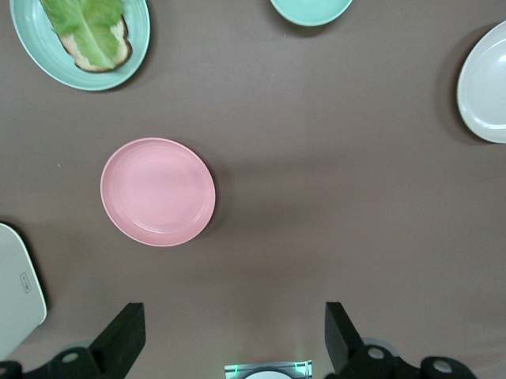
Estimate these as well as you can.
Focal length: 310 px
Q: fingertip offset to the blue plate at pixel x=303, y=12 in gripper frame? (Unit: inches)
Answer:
Right 3.2 in / up 12.1 in / forward 12.6 in.
